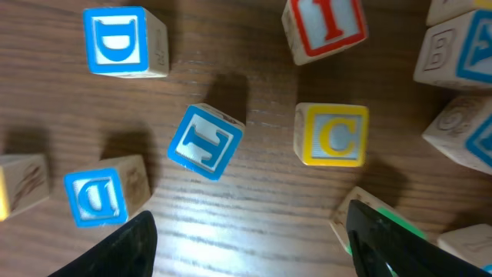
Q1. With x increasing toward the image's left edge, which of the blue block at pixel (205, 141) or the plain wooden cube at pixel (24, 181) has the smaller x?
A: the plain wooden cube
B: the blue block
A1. B

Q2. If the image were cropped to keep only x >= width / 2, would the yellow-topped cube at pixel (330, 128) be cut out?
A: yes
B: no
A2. B

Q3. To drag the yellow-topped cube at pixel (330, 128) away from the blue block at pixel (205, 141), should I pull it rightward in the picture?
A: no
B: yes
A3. B

